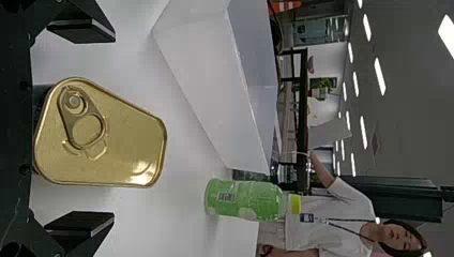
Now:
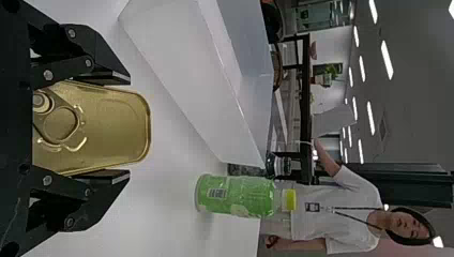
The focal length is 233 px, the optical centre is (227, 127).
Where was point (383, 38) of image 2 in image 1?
[377, 55]
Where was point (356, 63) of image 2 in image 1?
[349, 78]
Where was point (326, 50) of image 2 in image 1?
[321, 65]
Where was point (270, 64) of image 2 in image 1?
[275, 76]
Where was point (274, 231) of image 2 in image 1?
[269, 241]
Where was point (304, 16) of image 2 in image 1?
[301, 31]
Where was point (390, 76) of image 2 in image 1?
[382, 92]
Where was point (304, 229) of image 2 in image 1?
[298, 239]
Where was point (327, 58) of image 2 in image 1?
[322, 72]
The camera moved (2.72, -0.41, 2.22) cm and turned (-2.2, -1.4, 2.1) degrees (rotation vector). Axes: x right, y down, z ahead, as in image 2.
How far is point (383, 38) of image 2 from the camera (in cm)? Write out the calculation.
Match in image 1: (377, 55)
Lens distortion: small
Corrected for the turn = (377, 55) rotated by (2.2, 1.4, -2.1) degrees = (384, 38)
Disparity in x = 384 - 383 = 1 px, too small to triangulate
Depth: about 610.7 cm
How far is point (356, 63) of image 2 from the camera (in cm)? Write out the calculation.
Match in image 1: (349, 78)
Lens distortion: small
Corrected for the turn = (349, 78) rotated by (2.2, 1.4, -2.1) degrees = (355, 63)
Disparity in x = 355 - 356 = -1 px, too small to triangulate
Depth: about 877.6 cm
